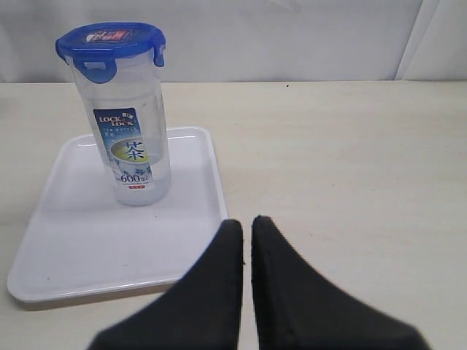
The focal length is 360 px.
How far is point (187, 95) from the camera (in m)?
0.633
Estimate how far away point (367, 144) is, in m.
0.513
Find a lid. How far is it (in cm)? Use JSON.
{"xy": [110, 40], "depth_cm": 28.8}
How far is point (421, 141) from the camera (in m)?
0.518
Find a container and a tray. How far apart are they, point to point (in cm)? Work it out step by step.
Container: at (132, 139), depth ~ 34.0 cm
Tray: at (88, 249), depth ~ 36.1 cm
Offset across the image ~ 11.9 cm
Depth offset = 36.1 - 34.0 = 2.1 cm
Total distance = sqrt(offset across the image**2 + depth offset**2) = sqrt(11.9**2 + 2.1**2) = 12.1 cm
